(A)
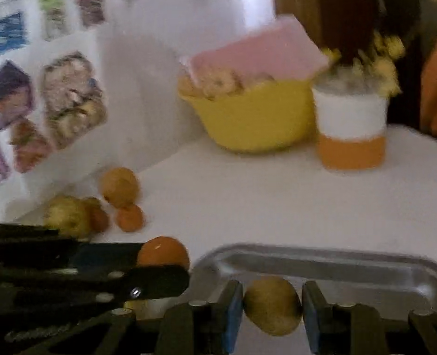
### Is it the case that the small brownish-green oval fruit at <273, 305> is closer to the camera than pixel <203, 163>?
Yes

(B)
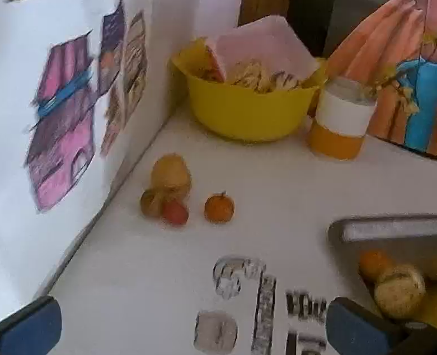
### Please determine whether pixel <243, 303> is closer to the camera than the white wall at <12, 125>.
No

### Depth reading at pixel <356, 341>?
11.1 cm

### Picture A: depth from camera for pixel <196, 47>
50.8 cm

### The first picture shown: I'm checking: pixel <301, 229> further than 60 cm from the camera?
No

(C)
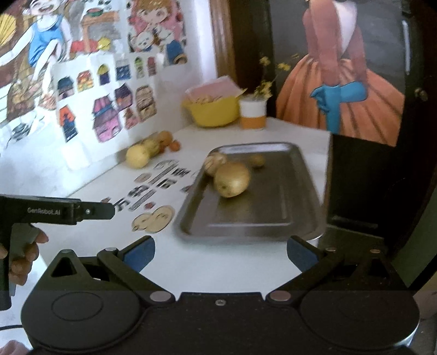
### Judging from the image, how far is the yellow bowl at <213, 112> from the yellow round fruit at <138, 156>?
27.9 cm

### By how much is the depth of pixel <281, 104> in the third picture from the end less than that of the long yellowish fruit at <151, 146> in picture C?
9.3 cm

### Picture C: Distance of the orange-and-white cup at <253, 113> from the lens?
57.3 cm

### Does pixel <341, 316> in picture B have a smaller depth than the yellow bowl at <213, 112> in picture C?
Yes

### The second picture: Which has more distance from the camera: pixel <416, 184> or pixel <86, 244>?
Pixel <416, 184>

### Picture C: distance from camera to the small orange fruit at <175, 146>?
52.1 cm

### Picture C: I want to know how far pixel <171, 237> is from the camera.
27.2 cm

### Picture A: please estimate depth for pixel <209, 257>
28.3 cm

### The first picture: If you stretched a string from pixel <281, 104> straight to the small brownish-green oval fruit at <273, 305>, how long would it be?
30.3 cm

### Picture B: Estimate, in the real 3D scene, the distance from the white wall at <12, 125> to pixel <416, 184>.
54.6 cm

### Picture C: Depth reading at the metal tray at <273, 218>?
27.7 cm

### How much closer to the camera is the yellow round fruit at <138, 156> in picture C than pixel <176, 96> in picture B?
16.9 cm

